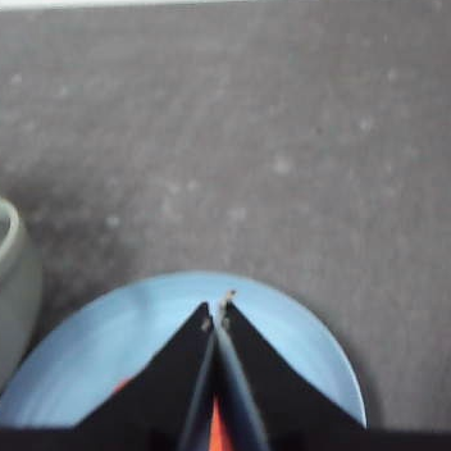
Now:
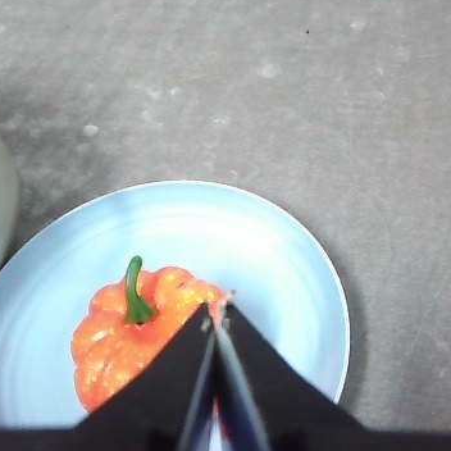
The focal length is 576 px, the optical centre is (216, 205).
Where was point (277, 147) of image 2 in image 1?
[291, 241]
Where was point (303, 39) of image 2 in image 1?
[314, 137]
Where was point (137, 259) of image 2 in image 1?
hidden
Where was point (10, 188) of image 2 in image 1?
[36, 282]
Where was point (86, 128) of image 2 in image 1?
[108, 220]
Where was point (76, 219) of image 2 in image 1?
[97, 311]
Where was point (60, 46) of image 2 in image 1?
[86, 142]
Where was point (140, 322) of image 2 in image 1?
hidden
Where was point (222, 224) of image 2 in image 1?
hidden
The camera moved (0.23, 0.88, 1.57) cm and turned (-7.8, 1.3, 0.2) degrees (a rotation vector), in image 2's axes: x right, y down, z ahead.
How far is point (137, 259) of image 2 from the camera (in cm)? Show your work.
Same point in image 1: hidden, so can't triangulate
Estimated depth ≈ 25.9 cm
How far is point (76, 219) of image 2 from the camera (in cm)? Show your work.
Same point in image 1: (97, 311)
Lens distortion: small
Corrected for the turn = (97, 311) rotated by (7.8, -1.3, -0.2) degrees = (85, 232)
Disparity in y = 232 - 219 = 13 px
Pixels from centre = 232 - 205 = 27 px
Depth = (focal length · move down - pixels from centre · move ahead) / disparity = (576 · 0.88 - 27 · 1.57) / 13 = (506.88 - 42.39) / 13 = 464.49 / 13 = 35.7 cm
